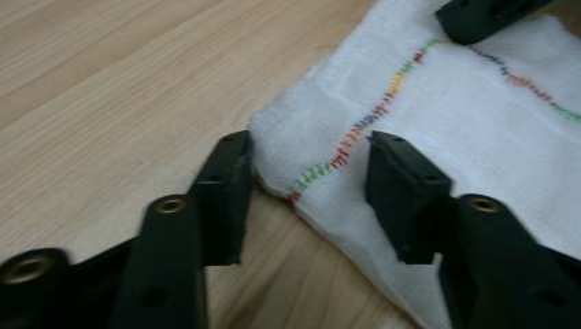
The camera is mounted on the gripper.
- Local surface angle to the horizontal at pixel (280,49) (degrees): 0°
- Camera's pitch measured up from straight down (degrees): 24°
